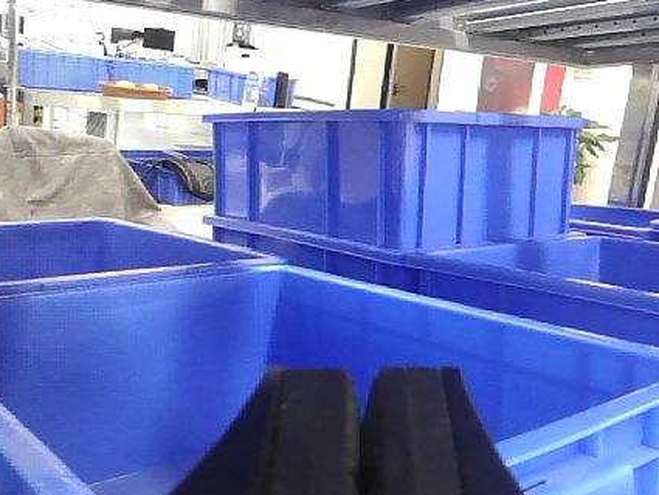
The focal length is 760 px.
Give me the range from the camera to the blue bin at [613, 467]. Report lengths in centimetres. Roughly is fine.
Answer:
Approx. 31 cm.
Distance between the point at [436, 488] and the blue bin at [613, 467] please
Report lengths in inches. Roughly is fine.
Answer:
Approx. 10 in.
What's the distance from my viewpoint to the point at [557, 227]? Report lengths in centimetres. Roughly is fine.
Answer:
Approx. 98 cm.
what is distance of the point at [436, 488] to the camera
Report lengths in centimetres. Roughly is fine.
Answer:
Approx. 9 cm.
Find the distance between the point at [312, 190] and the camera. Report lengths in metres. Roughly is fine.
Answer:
Approx. 0.92 m.
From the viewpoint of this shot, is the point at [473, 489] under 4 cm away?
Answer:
No.
